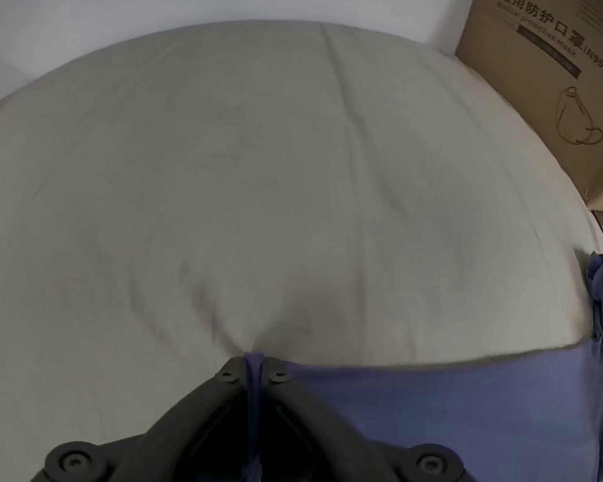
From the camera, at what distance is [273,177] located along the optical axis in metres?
0.173

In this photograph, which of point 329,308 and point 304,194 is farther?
point 304,194

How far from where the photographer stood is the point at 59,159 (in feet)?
0.529

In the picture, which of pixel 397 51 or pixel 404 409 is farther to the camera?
pixel 397 51

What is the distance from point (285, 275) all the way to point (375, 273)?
0.177 ft

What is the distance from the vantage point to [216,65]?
0.268 meters

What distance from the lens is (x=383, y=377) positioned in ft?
0.401

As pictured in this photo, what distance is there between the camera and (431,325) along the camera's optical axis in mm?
136

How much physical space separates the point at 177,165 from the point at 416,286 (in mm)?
185

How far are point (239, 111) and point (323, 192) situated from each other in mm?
119

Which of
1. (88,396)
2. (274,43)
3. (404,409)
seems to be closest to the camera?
(88,396)

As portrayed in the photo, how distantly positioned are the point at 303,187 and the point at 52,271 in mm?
186

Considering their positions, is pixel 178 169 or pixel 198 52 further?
pixel 198 52

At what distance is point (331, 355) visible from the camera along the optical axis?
0.396 ft

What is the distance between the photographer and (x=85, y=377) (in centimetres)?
8.9

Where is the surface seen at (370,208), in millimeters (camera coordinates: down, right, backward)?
(-23, 48, -172)

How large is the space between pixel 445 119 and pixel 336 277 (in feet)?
0.893

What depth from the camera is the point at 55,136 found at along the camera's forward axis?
18.0cm

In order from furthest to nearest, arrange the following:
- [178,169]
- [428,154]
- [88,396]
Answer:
[428,154], [178,169], [88,396]

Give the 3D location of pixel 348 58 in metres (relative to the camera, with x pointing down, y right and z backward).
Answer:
(-0.282, 0.085, -0.328)

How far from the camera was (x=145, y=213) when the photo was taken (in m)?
0.144

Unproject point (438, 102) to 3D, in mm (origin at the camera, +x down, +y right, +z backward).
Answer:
(-192, 201, -295)

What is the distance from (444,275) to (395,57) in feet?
1.428
